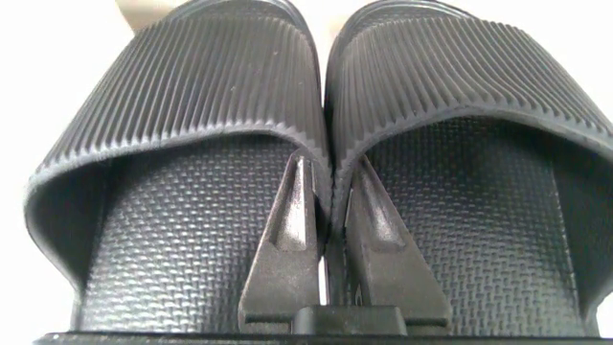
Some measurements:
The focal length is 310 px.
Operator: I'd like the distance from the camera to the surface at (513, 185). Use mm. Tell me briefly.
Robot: From where the picture was taken, the surface at (513, 185) is about 124 millimeters away.
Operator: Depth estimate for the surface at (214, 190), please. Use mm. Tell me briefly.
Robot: The surface at (214, 190) lies at roughly 123 millimeters from the camera.
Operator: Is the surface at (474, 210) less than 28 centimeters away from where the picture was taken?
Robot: Yes.
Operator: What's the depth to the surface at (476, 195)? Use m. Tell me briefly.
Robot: The depth of the surface at (476, 195) is 0.125 meters.
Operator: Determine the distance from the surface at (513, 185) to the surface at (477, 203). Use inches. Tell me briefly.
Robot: Straight-line distance, the surface at (513, 185) to the surface at (477, 203): 0.7 inches.
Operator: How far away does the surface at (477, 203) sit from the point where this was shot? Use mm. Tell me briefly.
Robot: From the viewpoint of this photo, the surface at (477, 203) is 123 millimeters away.
